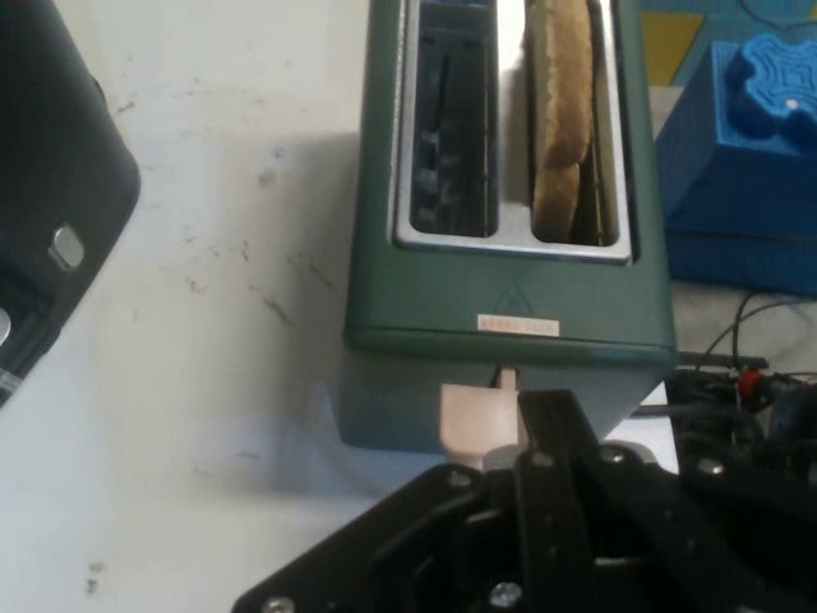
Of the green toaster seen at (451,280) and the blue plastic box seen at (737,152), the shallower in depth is the green toaster.
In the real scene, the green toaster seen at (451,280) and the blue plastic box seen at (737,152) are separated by sixty-eight centimetres, point to point.
